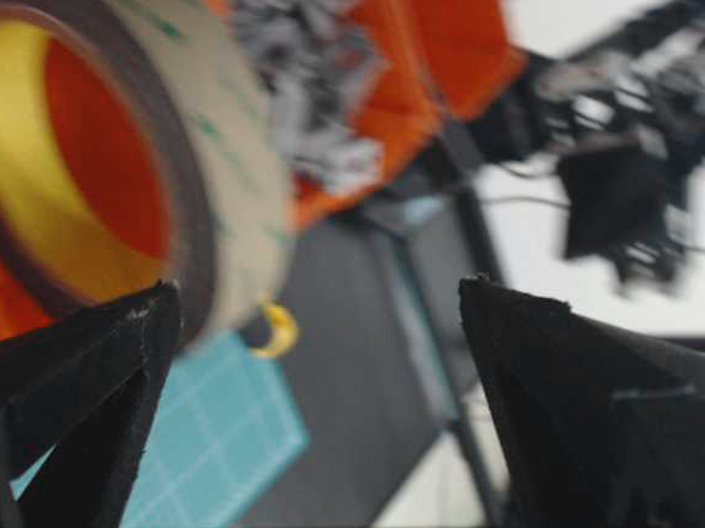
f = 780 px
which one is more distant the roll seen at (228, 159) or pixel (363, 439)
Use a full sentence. Of the roll seen at (228, 159) and pixel (363, 439), the camera is farther from pixel (363, 439).
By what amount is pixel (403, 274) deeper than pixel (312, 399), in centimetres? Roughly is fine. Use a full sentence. Depth-wise, pixel (403, 274) exceeds pixel (312, 399) by 12 centimeters.
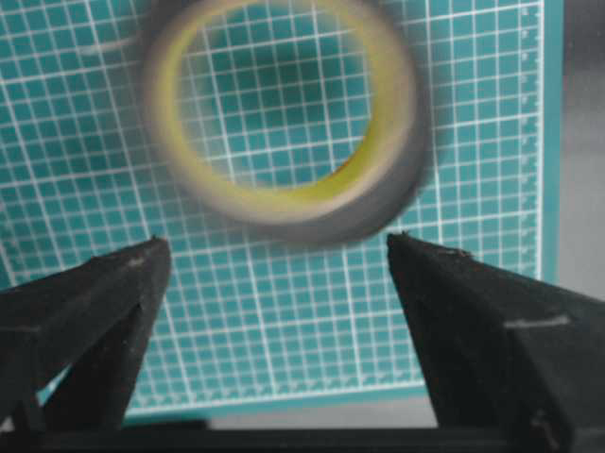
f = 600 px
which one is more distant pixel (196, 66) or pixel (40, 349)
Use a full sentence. Of pixel (196, 66) and pixel (40, 349), the camera is farther from pixel (196, 66).
